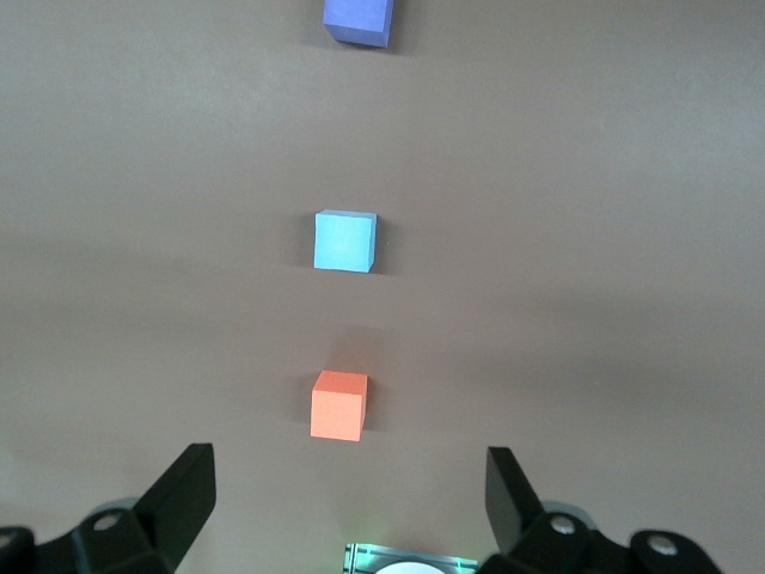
I'm about to grab the blue block at (343, 248). How wide is it?
Answer:
About 6.3 cm across.
